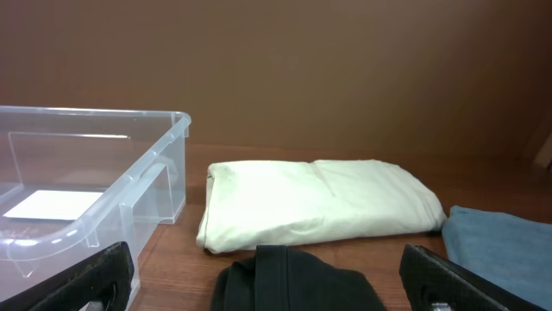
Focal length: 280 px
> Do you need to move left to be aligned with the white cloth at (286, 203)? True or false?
False
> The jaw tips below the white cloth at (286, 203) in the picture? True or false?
True.
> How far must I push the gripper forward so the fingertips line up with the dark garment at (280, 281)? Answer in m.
About 0.11 meters, forward only.
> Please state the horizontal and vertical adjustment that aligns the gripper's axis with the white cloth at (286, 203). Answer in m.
Move the gripper 0.02 meters right and 0.14 meters down.
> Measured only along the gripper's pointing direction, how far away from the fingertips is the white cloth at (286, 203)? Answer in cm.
Something like 24 centimeters.
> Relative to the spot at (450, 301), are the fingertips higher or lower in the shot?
The fingertips are higher in the shot.
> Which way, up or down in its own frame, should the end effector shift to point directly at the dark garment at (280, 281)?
It's down.
